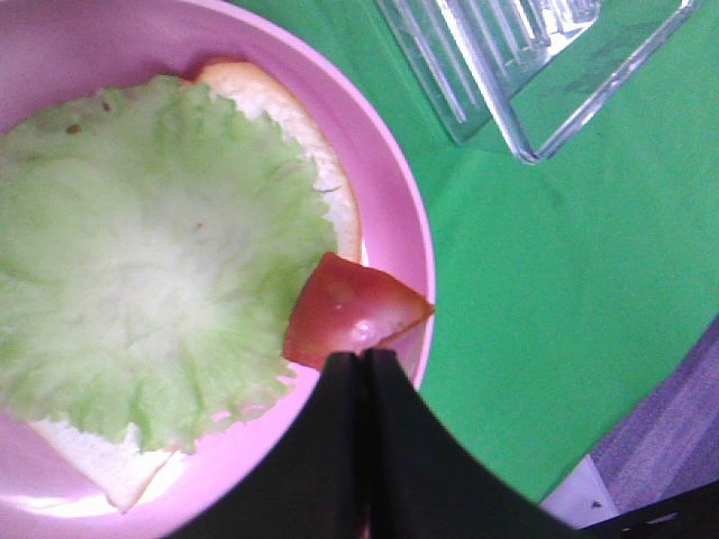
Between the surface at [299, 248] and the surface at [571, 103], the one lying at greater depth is the surface at [571, 103].
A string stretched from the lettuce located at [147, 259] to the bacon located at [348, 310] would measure 2.5 inches.
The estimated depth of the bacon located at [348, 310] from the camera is 6.7 inches.
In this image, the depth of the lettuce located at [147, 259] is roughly 6.8 inches.
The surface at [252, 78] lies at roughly 7.2 inches from the camera.
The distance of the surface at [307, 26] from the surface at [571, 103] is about 4.6 inches.
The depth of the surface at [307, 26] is 8.5 inches.
